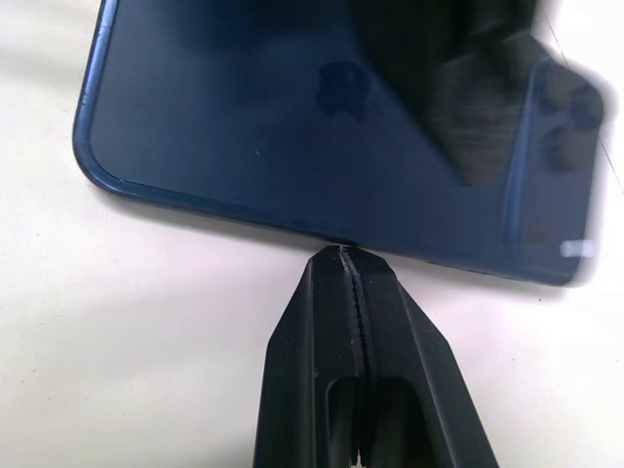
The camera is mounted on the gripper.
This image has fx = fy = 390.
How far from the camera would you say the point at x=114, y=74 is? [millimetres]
84 millimetres
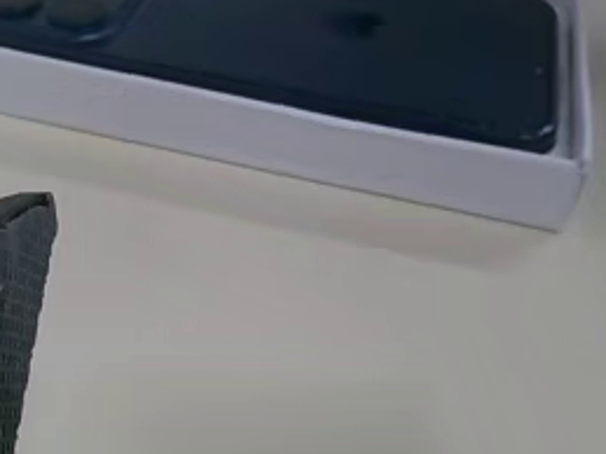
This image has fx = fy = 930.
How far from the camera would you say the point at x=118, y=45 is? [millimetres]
225 millimetres
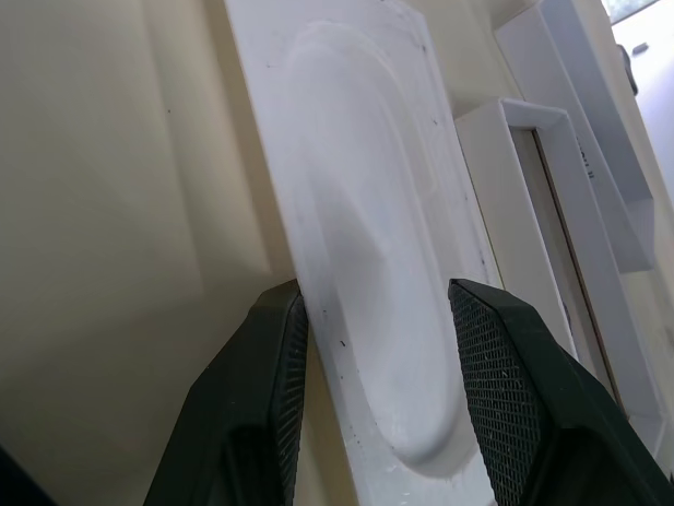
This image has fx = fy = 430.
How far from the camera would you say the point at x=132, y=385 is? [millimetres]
79 millimetres
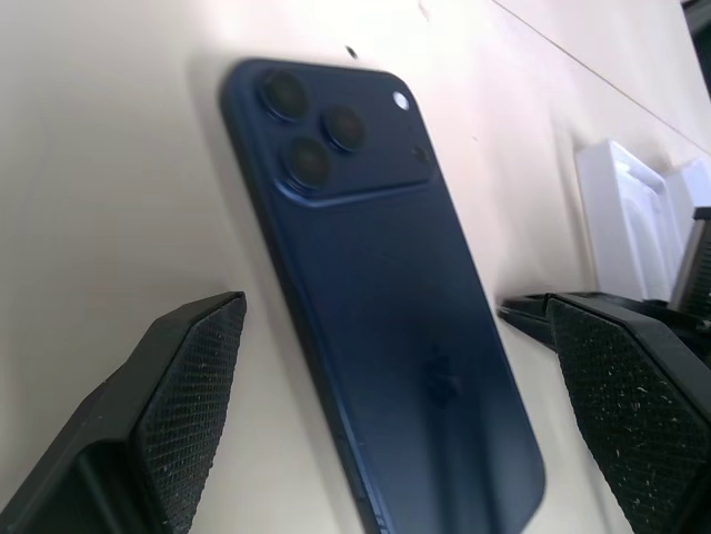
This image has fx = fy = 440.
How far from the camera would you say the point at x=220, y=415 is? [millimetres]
85 millimetres
